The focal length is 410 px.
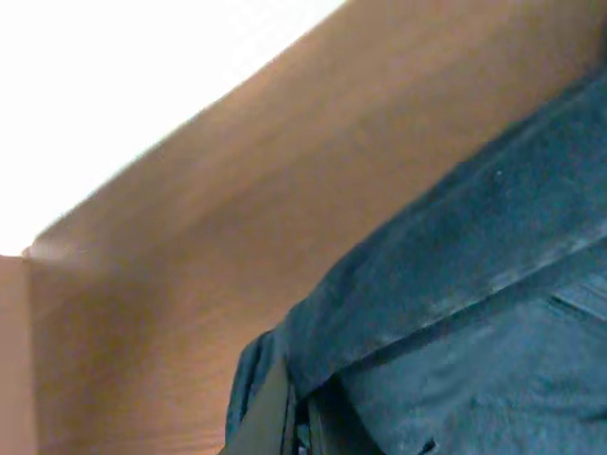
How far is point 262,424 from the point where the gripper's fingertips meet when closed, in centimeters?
3.3

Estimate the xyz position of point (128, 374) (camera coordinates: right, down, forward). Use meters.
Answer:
(-0.231, 0.195, 0.541)

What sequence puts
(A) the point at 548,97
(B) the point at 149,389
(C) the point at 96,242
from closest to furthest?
1. (A) the point at 548,97
2. (B) the point at 149,389
3. (C) the point at 96,242

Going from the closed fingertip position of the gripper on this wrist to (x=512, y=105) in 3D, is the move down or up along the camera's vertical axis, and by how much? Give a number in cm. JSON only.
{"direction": "up", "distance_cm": 14.2}

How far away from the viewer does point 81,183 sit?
2.084ft

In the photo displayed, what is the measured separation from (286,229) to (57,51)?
0.304 m

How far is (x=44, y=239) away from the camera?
71.5 cm

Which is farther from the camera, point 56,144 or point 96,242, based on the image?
point 96,242

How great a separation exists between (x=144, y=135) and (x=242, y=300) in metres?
0.287

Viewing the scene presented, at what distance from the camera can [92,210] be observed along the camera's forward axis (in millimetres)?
656

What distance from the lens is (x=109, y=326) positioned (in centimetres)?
58.0

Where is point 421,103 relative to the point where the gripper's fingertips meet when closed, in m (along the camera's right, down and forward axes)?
(0.117, -0.157, 0.309)

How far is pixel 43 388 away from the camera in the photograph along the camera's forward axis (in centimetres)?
63.2

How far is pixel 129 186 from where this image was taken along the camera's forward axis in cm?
61.9

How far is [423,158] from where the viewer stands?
1.287ft

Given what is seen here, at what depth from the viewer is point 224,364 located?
46.5 centimetres

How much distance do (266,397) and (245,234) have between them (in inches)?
16.53

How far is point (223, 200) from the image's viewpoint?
1.688ft

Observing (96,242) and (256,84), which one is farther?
(96,242)

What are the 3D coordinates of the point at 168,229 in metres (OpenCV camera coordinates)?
(-0.182, 0.003, 0.556)

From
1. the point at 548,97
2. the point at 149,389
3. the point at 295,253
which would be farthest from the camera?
the point at 149,389

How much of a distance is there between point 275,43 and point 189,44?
0.104 meters

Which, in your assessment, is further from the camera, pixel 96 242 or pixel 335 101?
pixel 96 242

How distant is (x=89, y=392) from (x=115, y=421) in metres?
0.071

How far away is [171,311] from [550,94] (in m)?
0.473

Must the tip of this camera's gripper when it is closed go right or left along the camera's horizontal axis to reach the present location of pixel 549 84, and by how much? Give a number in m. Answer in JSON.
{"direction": "right", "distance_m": 0.211}

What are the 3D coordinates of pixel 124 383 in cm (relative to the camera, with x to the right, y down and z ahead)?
(-23.7, 20.7, 54.2)
